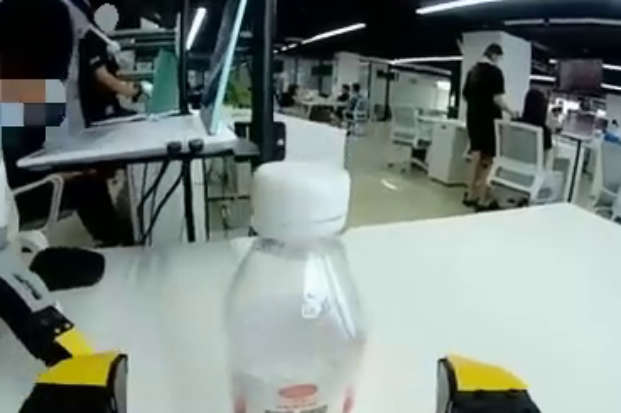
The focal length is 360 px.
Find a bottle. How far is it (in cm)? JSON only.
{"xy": [296, 326], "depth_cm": 12.0}
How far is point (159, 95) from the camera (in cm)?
127.9
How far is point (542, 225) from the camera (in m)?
0.57
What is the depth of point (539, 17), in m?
3.52
